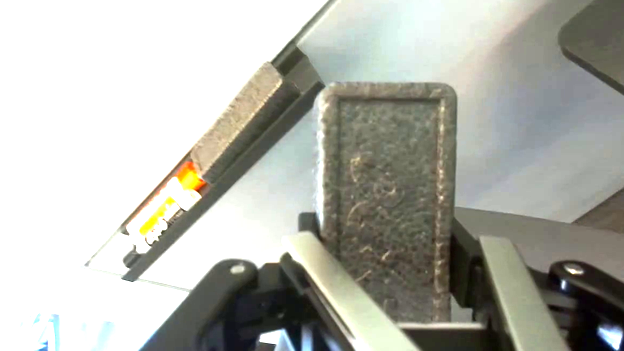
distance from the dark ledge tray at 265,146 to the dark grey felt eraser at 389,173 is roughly 29.6 centimetres
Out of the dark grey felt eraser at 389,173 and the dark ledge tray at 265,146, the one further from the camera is the dark ledge tray.
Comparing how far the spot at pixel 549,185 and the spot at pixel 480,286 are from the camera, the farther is the spot at pixel 549,185.
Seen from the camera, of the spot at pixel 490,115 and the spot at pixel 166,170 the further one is the spot at pixel 490,115.
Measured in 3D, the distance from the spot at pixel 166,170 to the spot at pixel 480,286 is 46.0 centimetres.
